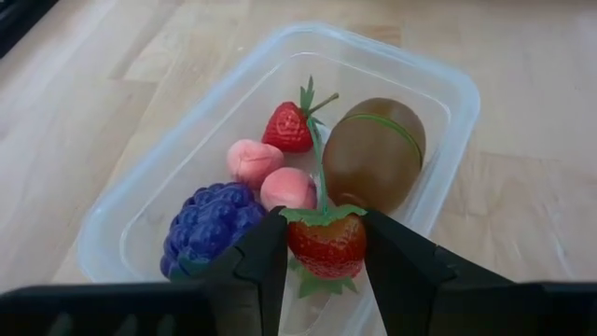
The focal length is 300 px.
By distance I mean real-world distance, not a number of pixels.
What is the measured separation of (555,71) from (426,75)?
0.096 metres

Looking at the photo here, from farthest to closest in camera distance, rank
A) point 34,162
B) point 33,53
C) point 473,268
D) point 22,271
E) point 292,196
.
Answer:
point 33,53 > point 34,162 > point 22,271 > point 292,196 > point 473,268

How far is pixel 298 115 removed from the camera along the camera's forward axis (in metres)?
0.177

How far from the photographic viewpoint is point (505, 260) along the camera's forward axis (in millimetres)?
157

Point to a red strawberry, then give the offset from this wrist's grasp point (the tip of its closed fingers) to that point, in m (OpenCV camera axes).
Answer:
[326,245], offset (-0.002, 0.004, -0.016)

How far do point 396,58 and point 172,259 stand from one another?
21.1 cm

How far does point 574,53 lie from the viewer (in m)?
0.234

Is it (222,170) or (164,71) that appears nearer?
(222,170)

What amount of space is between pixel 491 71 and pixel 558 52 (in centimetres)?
6.0

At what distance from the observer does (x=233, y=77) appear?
0.791 ft

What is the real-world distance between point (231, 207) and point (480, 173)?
0.495ft

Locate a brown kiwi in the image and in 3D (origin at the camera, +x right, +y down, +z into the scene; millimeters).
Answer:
(375, 155), at (35, -7, 143)

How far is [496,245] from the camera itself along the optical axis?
16.1 cm

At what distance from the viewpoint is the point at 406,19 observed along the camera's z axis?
26.8 cm

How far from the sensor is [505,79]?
224 mm

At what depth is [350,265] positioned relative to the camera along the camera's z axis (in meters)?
0.095

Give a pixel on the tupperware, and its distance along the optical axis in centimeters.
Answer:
(131, 219), 18.2 centimeters

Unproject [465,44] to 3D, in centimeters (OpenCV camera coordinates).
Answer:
(13.5, -10.4, 24.7)

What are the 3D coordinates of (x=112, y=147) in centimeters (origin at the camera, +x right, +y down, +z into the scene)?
(-13.3, -1.7, 21.2)

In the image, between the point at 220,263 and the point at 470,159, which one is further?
the point at 470,159
